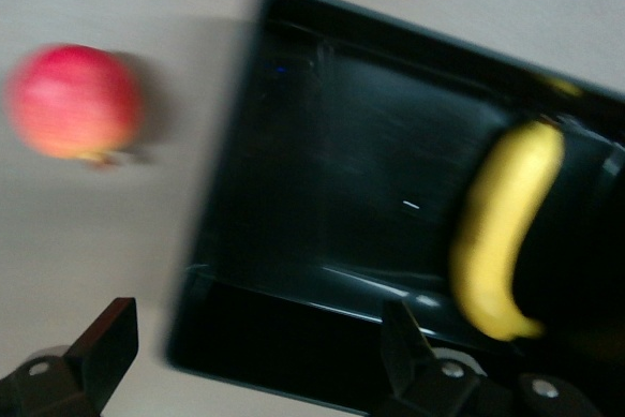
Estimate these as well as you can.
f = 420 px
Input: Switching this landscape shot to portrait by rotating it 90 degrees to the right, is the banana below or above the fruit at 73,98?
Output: below
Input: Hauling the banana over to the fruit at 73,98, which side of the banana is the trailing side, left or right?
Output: right
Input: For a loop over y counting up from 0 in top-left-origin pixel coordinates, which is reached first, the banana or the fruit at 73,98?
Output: the fruit
